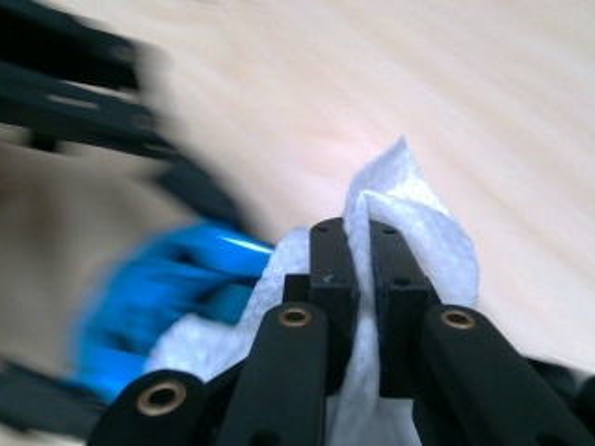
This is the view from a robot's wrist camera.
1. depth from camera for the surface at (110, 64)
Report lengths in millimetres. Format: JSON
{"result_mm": 122}
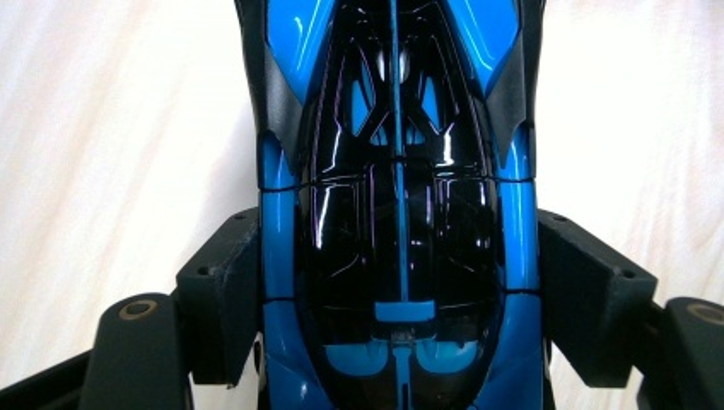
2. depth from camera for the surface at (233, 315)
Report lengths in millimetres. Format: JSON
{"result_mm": 67}
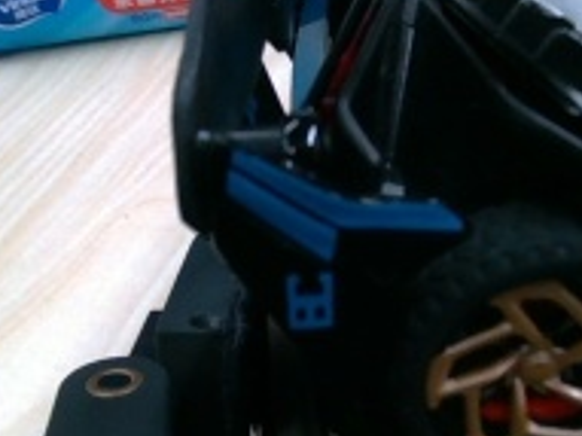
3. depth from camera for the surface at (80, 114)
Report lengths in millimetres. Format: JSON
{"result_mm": 282}
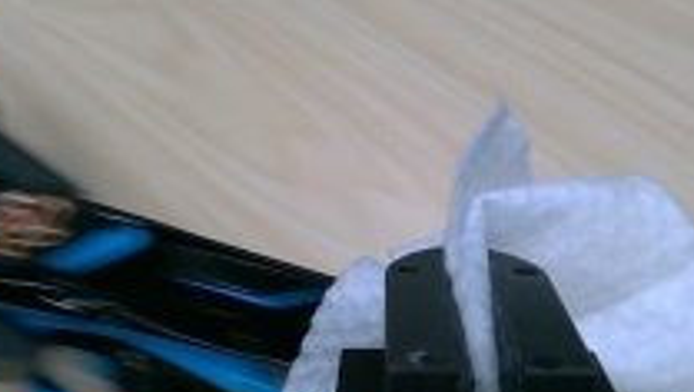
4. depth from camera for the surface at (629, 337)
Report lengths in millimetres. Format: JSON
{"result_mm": 113}
